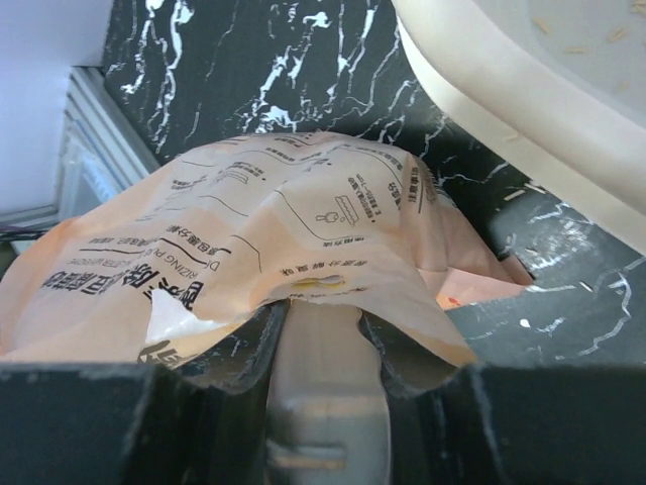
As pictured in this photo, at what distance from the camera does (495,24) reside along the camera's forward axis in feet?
0.29

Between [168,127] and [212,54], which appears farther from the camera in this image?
[168,127]

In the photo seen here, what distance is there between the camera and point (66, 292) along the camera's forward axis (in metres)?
0.16

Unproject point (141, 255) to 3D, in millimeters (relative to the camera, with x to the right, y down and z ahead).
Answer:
(-76, 3, 160)

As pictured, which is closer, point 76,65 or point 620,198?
point 620,198

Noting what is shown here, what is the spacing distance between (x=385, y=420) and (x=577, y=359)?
228 millimetres

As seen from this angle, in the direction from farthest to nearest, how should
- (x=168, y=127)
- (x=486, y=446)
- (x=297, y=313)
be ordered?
(x=168, y=127) > (x=297, y=313) > (x=486, y=446)

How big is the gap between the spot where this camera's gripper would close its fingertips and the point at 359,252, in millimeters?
23

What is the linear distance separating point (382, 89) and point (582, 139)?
19.3 cm

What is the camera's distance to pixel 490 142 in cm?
15.6

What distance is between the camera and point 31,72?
471 millimetres

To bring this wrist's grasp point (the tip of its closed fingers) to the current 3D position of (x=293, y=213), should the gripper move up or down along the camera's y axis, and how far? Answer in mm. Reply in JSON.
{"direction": "up", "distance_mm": 33}

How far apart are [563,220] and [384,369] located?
195 millimetres

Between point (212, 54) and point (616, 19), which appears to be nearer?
point (616, 19)

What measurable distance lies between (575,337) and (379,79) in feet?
0.67

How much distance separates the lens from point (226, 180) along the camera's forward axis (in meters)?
0.19

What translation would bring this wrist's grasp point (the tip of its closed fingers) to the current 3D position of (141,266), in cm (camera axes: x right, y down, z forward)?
(-6.8, -1.2, 0.0)

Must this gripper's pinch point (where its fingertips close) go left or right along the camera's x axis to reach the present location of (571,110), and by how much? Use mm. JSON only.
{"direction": "right", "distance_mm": 57}

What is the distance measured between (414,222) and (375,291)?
7.1 centimetres

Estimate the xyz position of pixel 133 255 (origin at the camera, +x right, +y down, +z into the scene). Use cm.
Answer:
(-8.3, 0.4, 17.0)

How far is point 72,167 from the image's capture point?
1.896ft

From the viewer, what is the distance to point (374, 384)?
80 mm

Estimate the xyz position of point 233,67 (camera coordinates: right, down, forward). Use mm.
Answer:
(-80, -153, 336)

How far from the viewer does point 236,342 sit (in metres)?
0.09

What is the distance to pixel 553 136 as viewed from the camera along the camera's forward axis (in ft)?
0.31

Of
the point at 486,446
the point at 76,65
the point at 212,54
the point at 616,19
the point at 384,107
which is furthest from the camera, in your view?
the point at 76,65

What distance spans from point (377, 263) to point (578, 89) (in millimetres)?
84
